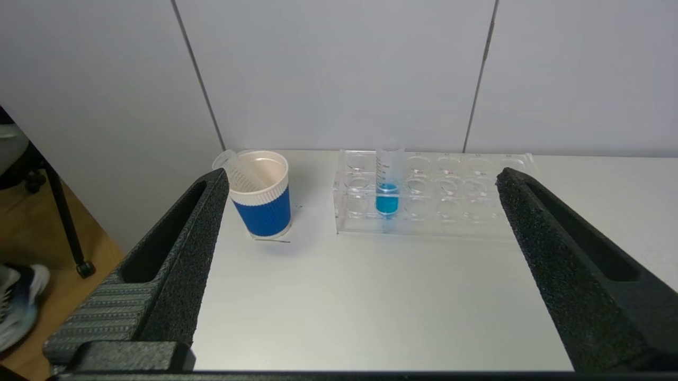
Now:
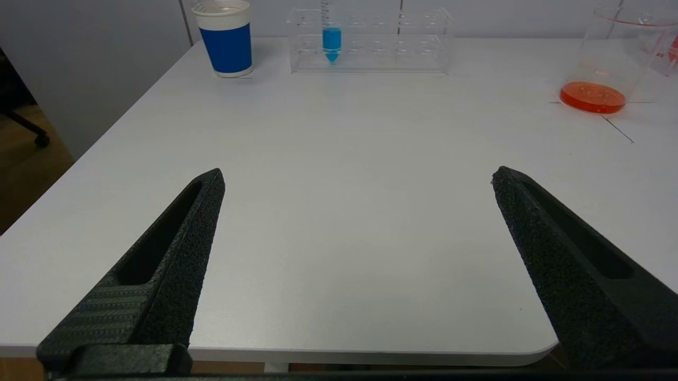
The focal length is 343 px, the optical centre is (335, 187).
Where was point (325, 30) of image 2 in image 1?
[378, 195]
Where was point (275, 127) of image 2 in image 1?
[316, 358]
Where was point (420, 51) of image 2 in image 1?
[495, 216]
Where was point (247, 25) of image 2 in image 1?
[285, 191]
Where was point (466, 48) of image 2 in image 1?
[549, 188]
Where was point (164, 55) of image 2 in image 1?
[201, 163]
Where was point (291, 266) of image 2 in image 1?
out of view
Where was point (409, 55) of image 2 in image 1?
[480, 220]
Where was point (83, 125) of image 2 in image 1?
[124, 213]
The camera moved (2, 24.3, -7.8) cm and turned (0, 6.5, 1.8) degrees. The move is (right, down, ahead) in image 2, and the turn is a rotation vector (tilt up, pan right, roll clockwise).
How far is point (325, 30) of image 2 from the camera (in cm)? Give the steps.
Match in image 1: (378, 195)
Lens distortion: small
With the camera's turn undone = (378, 195) rotated by (0, -6.5, -1.8) degrees = (339, 194)
Parallax in y = 194 - 30 = 164 px
Pixels from centre = 194 - 187 = 7 px
Depth = (focal length * move down - pixels from centre * move ahead) / parallax = (343 * 24.3 - 7 * (-7.8)) / 164 = (8334.9 - (-54.6)) / 164 = 8389.5 / 164 = 51.2 cm
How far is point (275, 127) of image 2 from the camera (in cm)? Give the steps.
Match in image 1: (316, 358)
Lens distortion: small
With the camera's turn undone = (316, 358) rotated by (0, -6.5, -1.8) degrees = (282, 361)
Parallax in y = 361 - 127 = 234 px
Pixels from centre = 361 - 187 = 174 px
Depth = (focal length * move down - pixels from centre * move ahead) / parallax = (343 * 24.3 - 174 * (-7.8)) / 234 = (8334.9 - (-1357.2)) / 234 = 9692.1 / 234 = 41.4 cm
